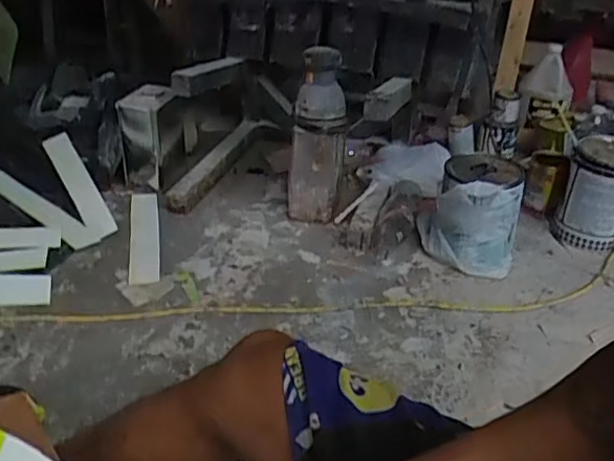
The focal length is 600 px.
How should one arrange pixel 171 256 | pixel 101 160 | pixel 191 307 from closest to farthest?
pixel 191 307
pixel 171 256
pixel 101 160

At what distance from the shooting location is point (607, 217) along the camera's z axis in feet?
4.319

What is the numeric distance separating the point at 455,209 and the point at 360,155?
461mm

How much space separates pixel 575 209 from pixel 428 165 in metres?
0.351

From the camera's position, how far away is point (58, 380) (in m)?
1.007

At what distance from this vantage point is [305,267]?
1.285 metres

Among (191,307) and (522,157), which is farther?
(522,157)

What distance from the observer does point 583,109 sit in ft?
6.228

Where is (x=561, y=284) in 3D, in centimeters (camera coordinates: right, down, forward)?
(53.0, 11.3, 125.9)

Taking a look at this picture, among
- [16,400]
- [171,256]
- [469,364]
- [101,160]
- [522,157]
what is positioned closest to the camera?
[16,400]

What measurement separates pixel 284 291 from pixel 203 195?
41.0 cm

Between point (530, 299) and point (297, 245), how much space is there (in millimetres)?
507

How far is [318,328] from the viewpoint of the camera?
44.83 inches

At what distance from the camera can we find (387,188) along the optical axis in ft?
4.734

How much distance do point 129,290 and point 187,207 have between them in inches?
12.46

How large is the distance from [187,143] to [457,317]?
3.408 ft

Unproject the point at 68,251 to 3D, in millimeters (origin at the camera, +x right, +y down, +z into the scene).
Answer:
(-507, 46, 1282)

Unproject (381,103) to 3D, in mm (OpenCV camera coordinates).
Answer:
(155, -263, 1245)

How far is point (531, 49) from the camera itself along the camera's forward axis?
1.706 m

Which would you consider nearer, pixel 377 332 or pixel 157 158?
pixel 377 332

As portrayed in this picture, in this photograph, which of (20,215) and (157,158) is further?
(157,158)

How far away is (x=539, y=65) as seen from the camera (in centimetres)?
168.8

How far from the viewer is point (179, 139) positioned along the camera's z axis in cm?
178.4
